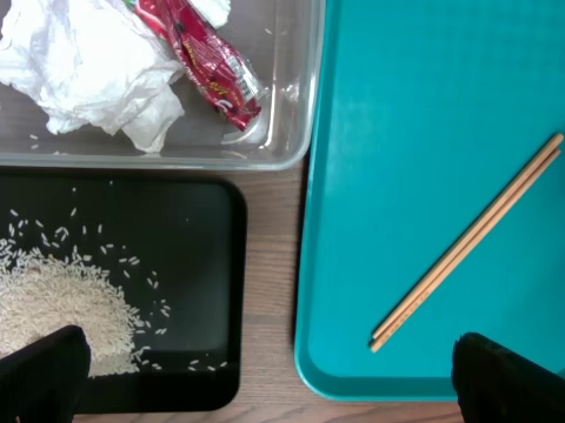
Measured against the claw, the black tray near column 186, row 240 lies left.
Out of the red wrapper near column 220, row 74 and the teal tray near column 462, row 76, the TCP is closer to the red wrapper.
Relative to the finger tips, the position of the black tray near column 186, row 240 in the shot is higher.
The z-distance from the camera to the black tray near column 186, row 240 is 316 mm.
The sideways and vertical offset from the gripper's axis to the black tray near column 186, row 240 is 71 mm to the left and 87 mm down.
